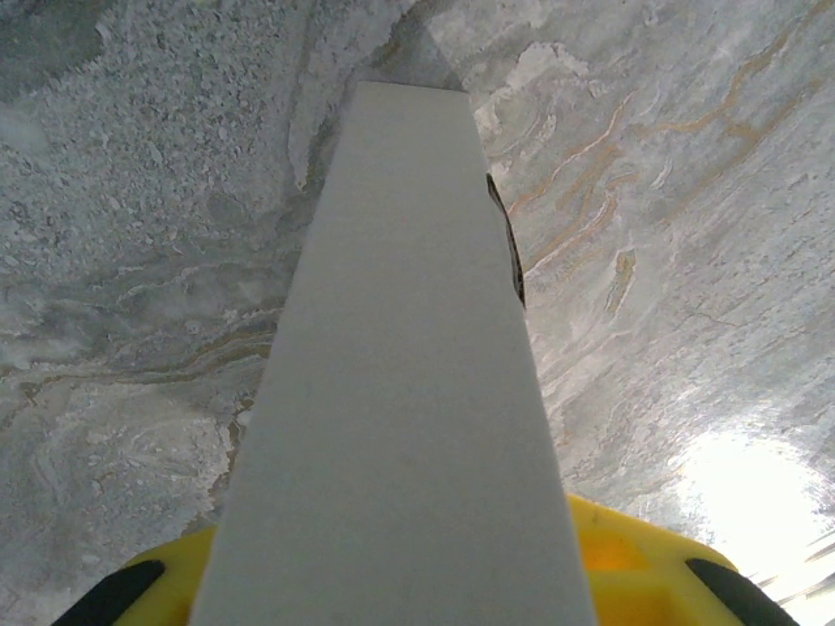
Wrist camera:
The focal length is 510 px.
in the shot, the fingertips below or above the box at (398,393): below
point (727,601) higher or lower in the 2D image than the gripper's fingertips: lower
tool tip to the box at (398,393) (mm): 41
